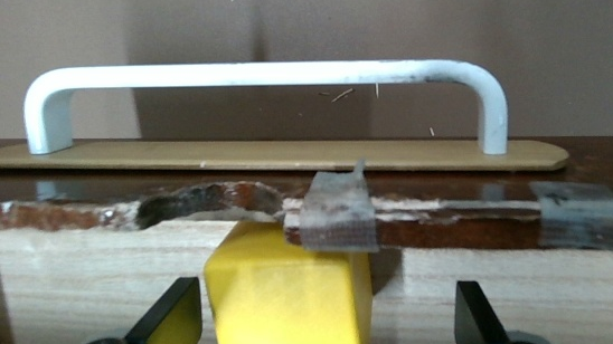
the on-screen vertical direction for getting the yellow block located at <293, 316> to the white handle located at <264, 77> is up
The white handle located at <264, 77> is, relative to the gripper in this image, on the left.
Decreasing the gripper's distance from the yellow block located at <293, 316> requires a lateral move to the left.
